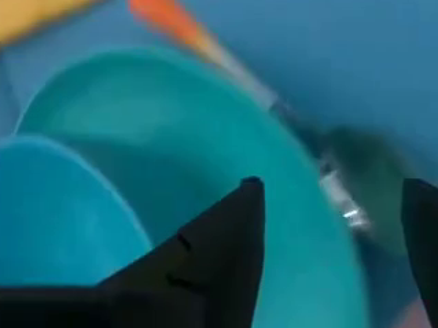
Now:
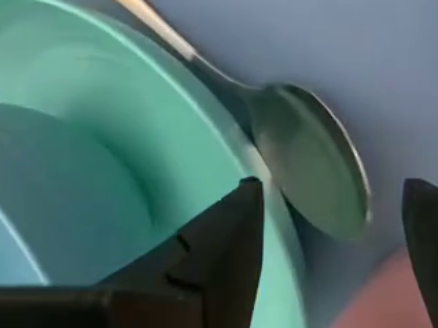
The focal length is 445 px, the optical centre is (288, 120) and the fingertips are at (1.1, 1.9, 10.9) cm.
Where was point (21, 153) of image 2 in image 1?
[123, 176]
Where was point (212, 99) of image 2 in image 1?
[288, 136]
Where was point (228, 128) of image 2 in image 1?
[301, 161]
